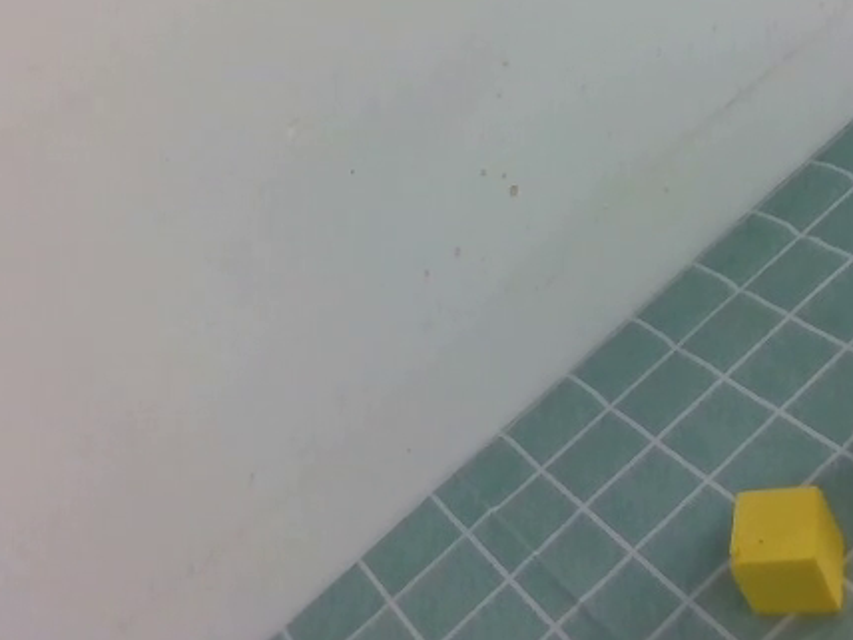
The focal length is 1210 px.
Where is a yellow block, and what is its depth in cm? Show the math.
Pixel: (786, 535)
Edge pixels: (788, 489), (788, 613)
Span in the image = 613 - 489 = 124 px
Physical span ≈ 4.9 cm
Depth = focal length × physical span / span in the image = 1210 × 4.9 / 124 = 47.8 cm
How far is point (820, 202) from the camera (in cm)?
70.3
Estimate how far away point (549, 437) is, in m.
0.65
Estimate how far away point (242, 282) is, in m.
0.56
